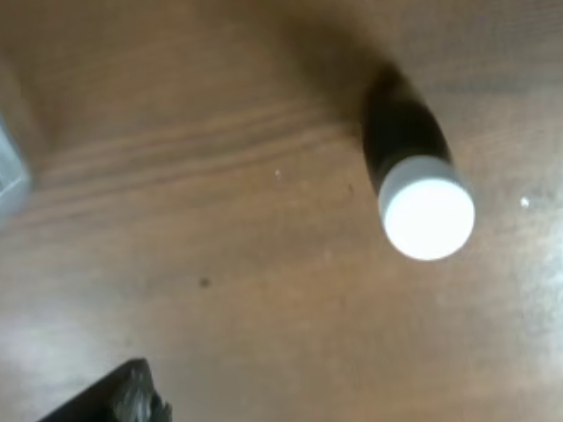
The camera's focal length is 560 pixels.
**The small dark bottle @ (415,186) on the left side of the tool? Answer yes or no.**
no

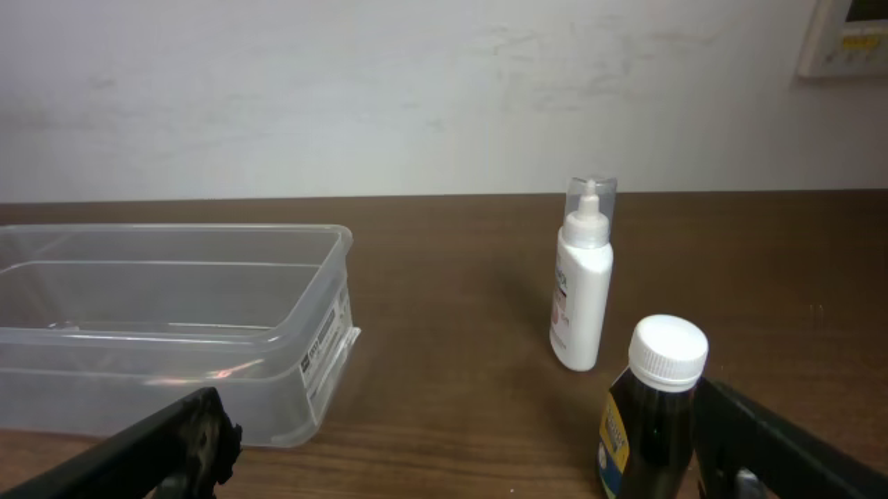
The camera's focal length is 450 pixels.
**The dark bottle @ (652,417) on the left side of the tool? Answer yes or no.**
no

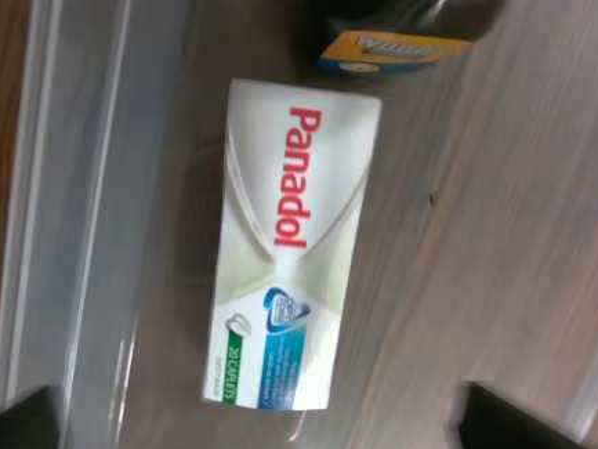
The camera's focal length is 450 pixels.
**The container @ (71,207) on the left side of the tool? Answer yes or no.**
yes

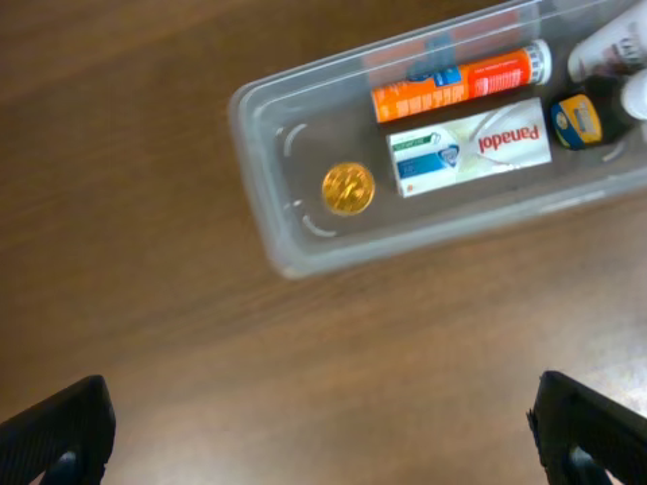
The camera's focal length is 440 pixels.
**The box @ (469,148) on the left side of the tool? Answer yes or no.**
no

